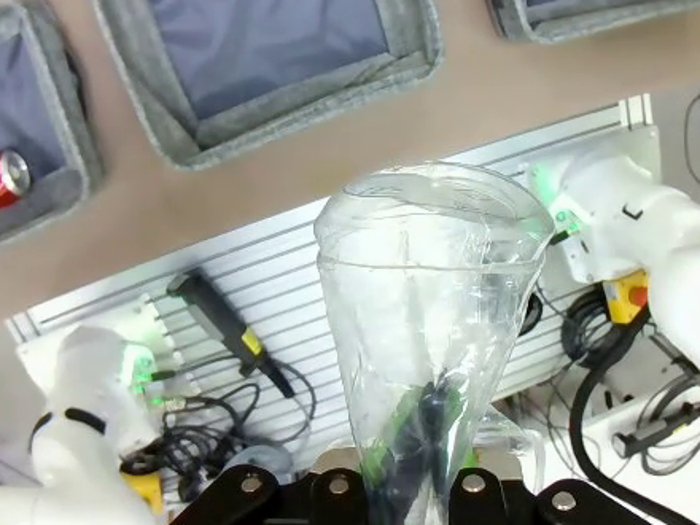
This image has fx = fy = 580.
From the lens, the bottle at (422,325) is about 119 millimetres away.
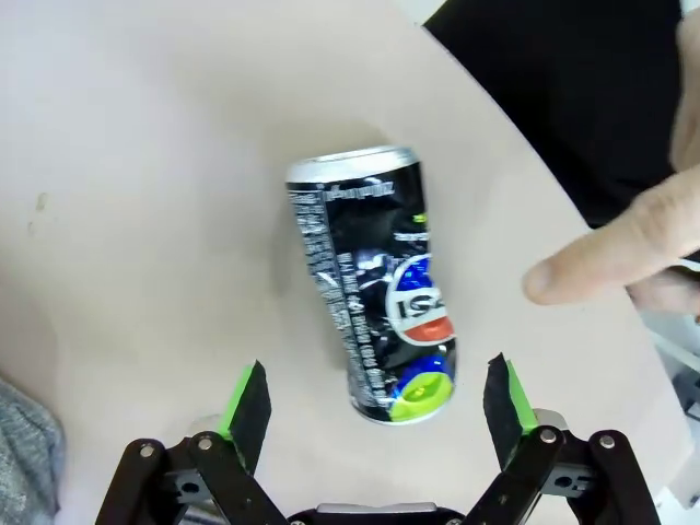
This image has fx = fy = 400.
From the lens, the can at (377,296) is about 143 millimetres away.
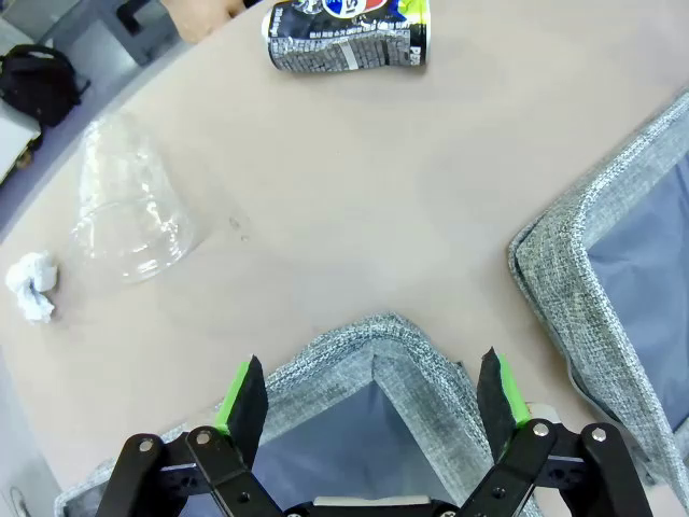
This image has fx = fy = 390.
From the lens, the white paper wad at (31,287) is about 258 millimetres away.
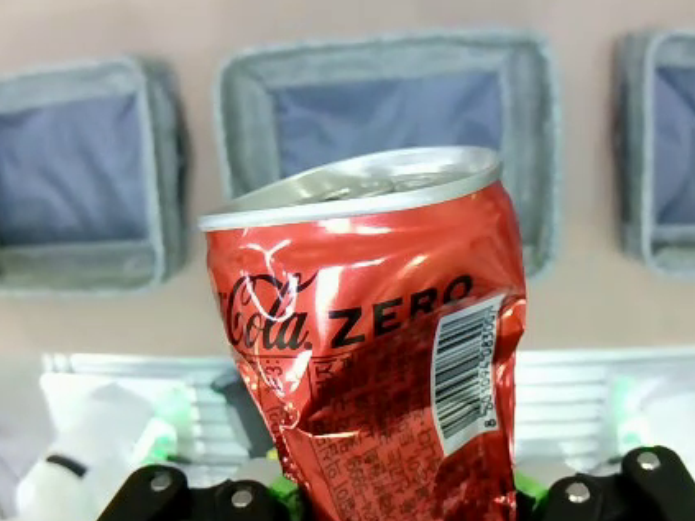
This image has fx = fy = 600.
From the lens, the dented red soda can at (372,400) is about 100 millimetres away.
